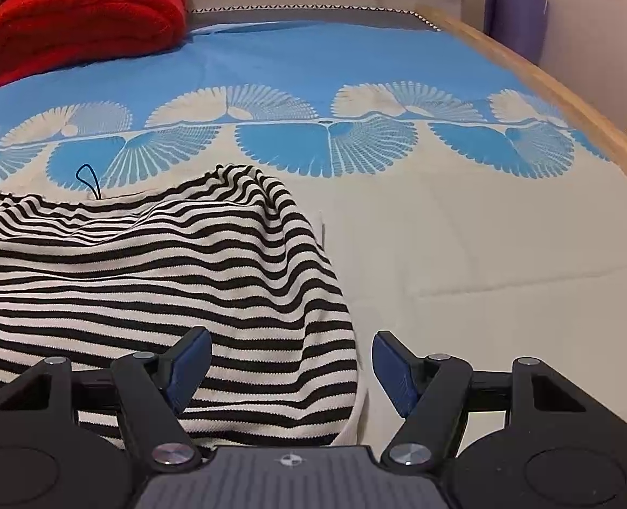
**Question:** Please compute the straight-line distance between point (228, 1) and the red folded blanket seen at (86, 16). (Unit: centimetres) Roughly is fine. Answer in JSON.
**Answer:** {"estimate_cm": 66}

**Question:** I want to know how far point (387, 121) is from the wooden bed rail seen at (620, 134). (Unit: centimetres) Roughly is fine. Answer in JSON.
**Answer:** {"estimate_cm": 47}

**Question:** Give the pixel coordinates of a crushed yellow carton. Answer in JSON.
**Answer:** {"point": null}

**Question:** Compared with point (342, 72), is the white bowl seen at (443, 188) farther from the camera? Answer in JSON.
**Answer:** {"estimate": null}

